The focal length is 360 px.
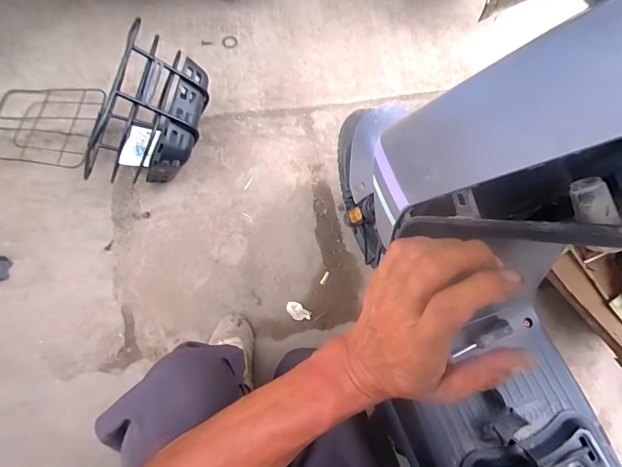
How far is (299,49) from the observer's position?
1.140 meters

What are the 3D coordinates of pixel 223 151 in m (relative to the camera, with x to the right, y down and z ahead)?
(-0.254, -0.237, 1.058)

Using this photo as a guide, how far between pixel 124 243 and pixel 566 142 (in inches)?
39.60

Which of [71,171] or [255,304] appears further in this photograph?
[71,171]

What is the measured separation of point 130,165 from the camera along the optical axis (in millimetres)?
1030

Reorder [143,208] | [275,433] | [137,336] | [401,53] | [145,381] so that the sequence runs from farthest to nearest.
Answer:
[401,53]
[143,208]
[137,336]
[145,381]
[275,433]

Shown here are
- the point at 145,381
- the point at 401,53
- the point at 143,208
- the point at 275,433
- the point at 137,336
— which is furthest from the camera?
the point at 401,53

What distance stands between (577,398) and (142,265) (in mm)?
926

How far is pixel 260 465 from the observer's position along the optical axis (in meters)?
0.289

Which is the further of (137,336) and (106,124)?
(106,124)

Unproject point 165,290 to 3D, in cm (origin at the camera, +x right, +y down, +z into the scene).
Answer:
(-36.2, 14.1, 91.3)

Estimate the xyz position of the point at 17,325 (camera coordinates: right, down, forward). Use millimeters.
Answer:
(-686, 213, 866)

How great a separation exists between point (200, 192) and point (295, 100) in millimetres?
392

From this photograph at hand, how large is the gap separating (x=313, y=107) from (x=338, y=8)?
0.405m

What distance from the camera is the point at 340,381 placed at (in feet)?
0.953

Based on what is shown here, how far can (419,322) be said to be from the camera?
0.221 m

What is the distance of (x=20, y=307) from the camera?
87.2 cm

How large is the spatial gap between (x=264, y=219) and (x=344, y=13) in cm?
76.2

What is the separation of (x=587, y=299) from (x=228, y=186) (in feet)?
3.029

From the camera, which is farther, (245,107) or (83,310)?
(245,107)

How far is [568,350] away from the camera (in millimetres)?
902

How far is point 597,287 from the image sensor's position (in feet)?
2.680

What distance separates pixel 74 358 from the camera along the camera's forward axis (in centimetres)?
86.3
